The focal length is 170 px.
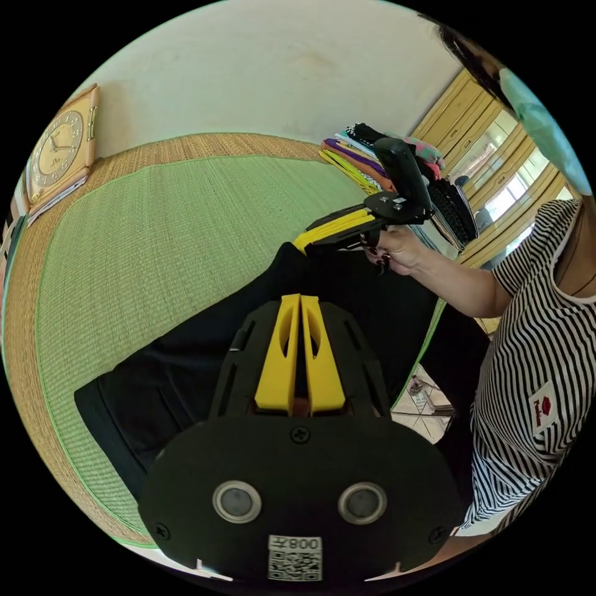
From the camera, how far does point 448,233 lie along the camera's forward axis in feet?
3.14

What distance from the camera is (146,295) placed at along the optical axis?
0.773 ft

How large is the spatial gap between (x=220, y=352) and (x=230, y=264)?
0.582 feet

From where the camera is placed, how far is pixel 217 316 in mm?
248

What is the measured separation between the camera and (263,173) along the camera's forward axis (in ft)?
1.68

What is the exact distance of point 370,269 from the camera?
45.2cm

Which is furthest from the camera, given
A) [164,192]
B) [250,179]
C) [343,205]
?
[343,205]

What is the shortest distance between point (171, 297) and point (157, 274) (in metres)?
0.06

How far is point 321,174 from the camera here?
67.6 centimetres

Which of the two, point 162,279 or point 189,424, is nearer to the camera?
point 189,424

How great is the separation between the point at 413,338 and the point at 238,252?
48.7cm

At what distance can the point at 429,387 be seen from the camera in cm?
125.3

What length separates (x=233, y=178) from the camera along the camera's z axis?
1.462 ft

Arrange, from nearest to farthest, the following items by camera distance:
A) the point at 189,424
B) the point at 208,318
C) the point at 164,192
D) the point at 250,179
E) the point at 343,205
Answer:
the point at 189,424
the point at 208,318
the point at 164,192
the point at 250,179
the point at 343,205

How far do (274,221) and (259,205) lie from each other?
74mm

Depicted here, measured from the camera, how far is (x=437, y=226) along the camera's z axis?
100.7cm

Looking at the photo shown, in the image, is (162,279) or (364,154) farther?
(364,154)

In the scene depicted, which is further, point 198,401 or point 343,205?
point 343,205

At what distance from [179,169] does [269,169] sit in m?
0.33

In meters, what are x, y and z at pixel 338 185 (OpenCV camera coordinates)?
(0.180, -0.548, 0.687)

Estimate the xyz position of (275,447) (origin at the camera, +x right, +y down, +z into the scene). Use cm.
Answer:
(-0.8, 4.6, 4.4)

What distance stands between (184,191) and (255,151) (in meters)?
0.44

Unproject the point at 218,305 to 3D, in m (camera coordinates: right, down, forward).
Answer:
(-0.126, 0.003, 0.252)
